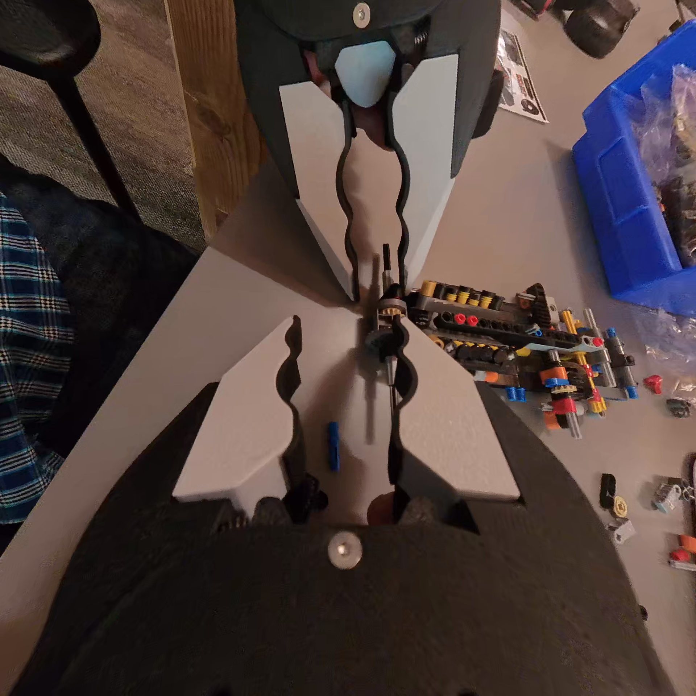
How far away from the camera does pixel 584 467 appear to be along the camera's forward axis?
7.90 inches

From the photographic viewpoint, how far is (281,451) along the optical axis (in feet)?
0.230

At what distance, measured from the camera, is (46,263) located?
7.50 inches

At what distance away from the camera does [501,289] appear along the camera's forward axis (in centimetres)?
22.6

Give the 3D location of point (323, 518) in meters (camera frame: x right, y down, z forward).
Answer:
(-0.012, 0.083, 0.142)

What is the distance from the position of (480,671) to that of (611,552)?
3.5 cm

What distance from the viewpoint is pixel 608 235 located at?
0.870ft

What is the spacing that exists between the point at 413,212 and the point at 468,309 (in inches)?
2.60

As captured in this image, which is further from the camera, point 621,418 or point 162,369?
point 621,418

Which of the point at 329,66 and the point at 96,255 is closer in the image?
the point at 329,66

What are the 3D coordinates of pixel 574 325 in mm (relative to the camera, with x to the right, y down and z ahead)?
(157, -16, 202)

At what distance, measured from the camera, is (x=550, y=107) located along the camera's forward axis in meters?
0.338

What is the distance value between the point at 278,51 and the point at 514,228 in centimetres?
22.2

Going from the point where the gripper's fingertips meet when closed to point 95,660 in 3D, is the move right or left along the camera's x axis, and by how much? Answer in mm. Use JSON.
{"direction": "left", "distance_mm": 34}

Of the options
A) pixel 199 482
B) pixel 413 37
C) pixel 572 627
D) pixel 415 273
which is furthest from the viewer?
pixel 415 273

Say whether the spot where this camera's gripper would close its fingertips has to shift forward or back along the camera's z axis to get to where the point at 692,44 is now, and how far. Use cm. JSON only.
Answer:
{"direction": "forward", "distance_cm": 9.1}

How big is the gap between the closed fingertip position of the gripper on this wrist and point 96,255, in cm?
20.2

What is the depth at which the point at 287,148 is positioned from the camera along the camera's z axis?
0.127 m

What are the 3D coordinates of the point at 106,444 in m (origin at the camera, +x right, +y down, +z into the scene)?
(-0.102, 0.041, 0.124)

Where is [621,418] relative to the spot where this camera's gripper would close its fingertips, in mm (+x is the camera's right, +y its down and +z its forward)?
(211, 69, 73)

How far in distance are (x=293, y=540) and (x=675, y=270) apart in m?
0.308

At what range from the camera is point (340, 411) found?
159mm

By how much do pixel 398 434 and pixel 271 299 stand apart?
11.8 centimetres

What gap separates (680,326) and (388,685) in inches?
16.10

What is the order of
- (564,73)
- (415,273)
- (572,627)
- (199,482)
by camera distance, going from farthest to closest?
(564,73) > (415,273) > (199,482) > (572,627)

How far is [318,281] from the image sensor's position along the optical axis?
17.9 cm
